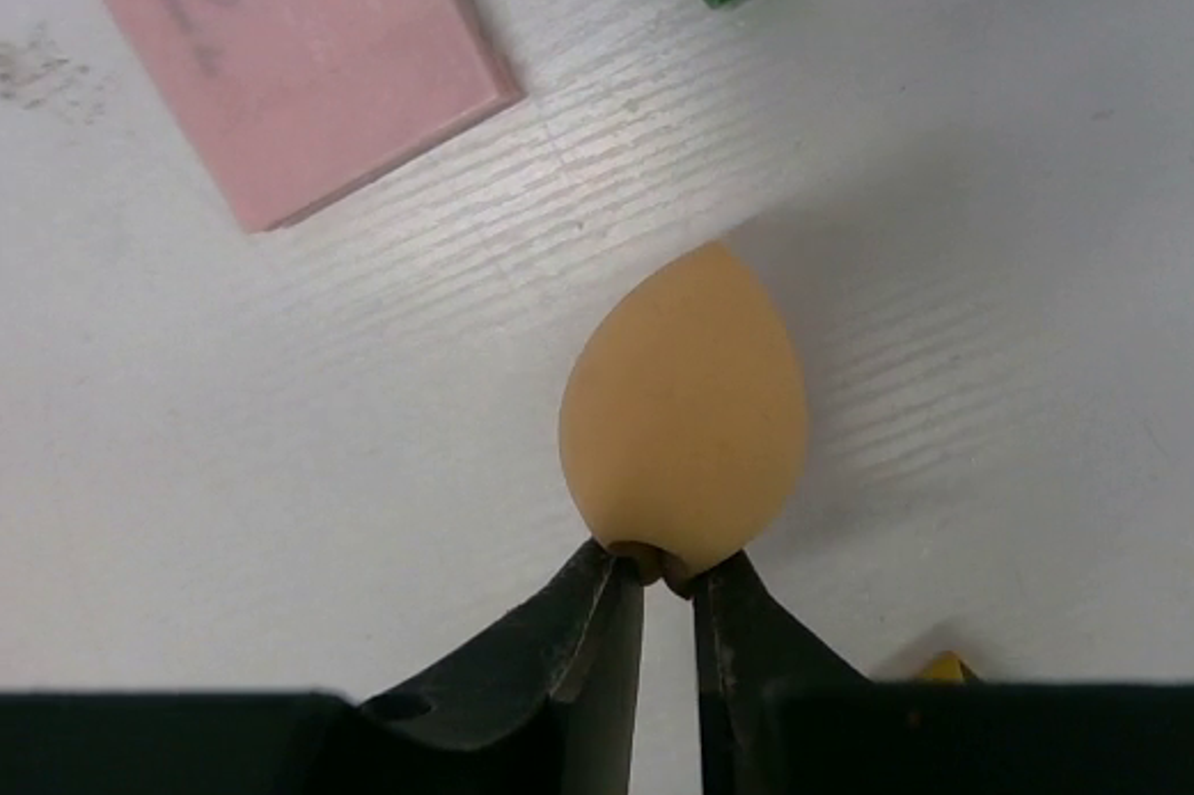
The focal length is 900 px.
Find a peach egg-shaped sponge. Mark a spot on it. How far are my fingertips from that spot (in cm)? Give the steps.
Where the fingertips would meet: at (670, 537), depth ≈ 14.9 cm
Peach egg-shaped sponge: at (684, 415), depth ≈ 12.8 cm
Forward = object depth - fingertip depth = 12.8 - 14.9 = -2.1 cm
Right of the fingertips ≈ 0.3 cm
Down from the fingertips ≈ -2.0 cm
Straight-line distance = √(forward² + right² + down²) = √((-2.1)² + 0.3² + (-2.0)²) = 2.9 cm
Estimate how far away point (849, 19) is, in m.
0.140
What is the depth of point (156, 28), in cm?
14.1
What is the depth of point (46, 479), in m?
0.179
